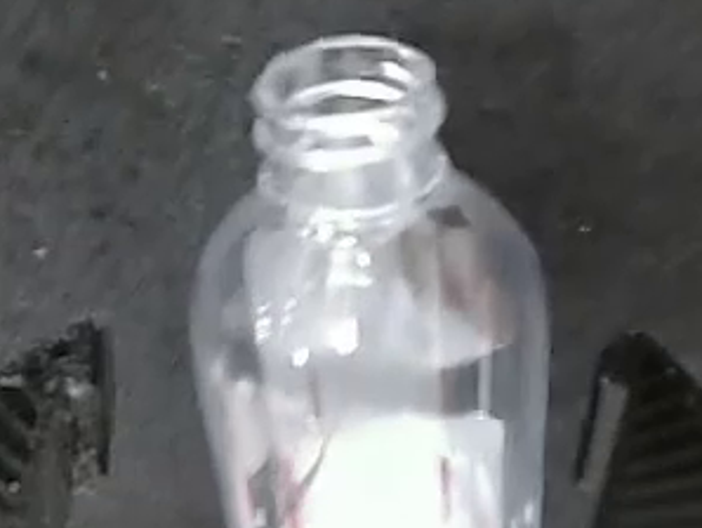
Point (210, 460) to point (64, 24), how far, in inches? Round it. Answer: 3 inches
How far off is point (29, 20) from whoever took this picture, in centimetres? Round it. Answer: 13 centimetres
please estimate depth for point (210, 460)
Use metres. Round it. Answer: 0.18 metres
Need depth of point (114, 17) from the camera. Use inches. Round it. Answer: 5 inches
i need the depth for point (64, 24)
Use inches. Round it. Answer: 5 inches
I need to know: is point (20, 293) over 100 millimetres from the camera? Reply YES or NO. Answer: YES
